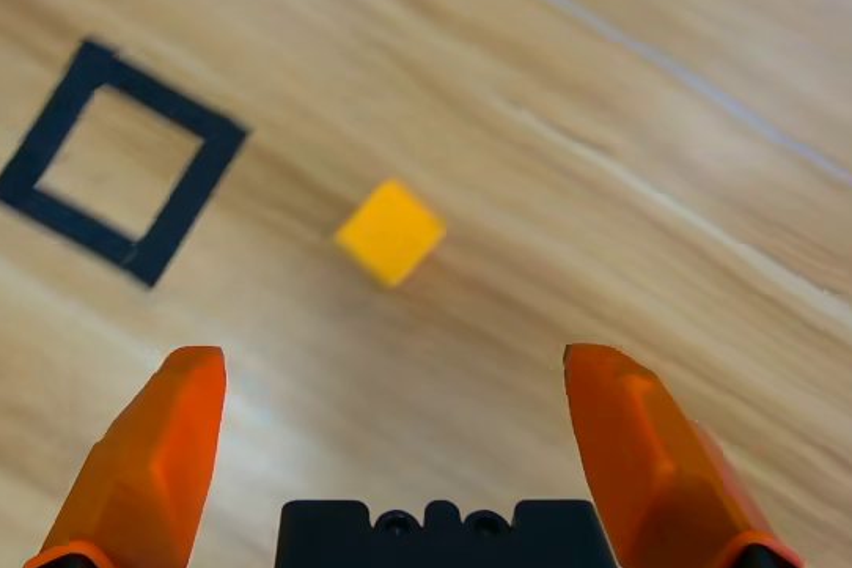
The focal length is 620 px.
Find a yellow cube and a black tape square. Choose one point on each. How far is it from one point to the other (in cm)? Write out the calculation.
Yellow cube: pixel (393, 232), depth: about 29.8 cm
Black tape square: pixel (96, 68), depth: about 33.0 cm
Gap in the image plane: about 18.5 cm
Depth gap = 33.0 - 29.8 = 3.2 cm
Straight-line distance = sqrt(gap in the image plane^2 + depth gap^2) = sqrt(18.5^2 + 3.2^2) = 18.8 cm
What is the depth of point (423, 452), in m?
0.335
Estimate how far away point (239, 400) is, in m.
0.330
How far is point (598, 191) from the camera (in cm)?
34.5
